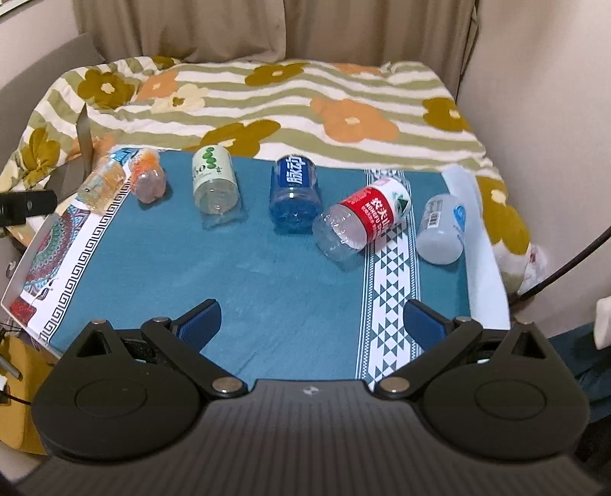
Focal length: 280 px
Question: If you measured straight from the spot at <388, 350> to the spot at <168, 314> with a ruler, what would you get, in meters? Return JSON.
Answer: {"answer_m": 0.251}

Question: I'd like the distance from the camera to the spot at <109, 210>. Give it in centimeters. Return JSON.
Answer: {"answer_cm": 38.9}

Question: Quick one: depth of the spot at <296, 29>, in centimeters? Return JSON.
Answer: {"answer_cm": 116.5}

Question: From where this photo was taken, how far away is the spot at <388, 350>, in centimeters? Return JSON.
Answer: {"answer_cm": 27.7}

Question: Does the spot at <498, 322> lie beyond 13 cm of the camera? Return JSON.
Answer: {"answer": true}

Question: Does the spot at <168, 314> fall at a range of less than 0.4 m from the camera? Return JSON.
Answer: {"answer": true}

